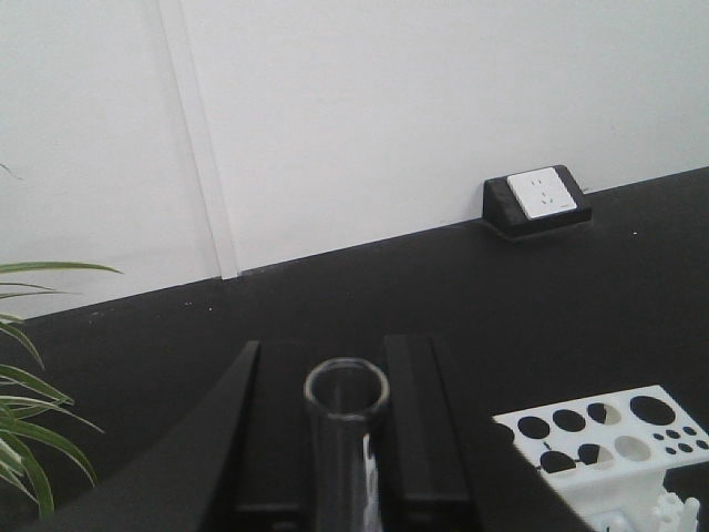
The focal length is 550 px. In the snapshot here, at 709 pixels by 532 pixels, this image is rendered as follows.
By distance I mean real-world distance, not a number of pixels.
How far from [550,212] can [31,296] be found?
0.774 m

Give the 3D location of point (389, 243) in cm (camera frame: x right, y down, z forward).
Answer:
(7.3, 0.1, 88.4)

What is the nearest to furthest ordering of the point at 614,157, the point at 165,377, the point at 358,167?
1. the point at 165,377
2. the point at 358,167
3. the point at 614,157

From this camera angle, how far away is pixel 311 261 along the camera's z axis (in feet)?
2.804

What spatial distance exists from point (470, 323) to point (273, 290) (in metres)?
0.279

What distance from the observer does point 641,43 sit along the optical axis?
2.904 feet

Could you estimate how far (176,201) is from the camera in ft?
2.505

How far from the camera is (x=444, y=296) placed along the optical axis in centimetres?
73.8

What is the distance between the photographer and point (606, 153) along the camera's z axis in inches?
37.86

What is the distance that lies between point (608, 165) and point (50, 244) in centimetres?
90.5

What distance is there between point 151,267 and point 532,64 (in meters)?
0.647

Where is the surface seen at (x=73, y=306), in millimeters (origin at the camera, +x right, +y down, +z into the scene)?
(-386, 91, 784)

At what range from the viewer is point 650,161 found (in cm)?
100.1

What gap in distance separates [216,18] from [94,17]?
0.457ft

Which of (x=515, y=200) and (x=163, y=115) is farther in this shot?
(x=515, y=200)

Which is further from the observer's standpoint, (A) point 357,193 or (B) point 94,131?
(A) point 357,193

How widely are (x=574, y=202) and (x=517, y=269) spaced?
0.185 metres

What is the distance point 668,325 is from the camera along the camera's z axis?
0.651 m

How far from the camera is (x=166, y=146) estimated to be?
0.728 meters

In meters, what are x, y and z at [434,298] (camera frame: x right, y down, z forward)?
(0.122, 0.075, 0.737)

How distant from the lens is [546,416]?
419mm

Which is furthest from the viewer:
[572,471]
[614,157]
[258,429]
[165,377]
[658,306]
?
[614,157]

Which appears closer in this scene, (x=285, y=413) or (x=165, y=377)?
(x=285, y=413)
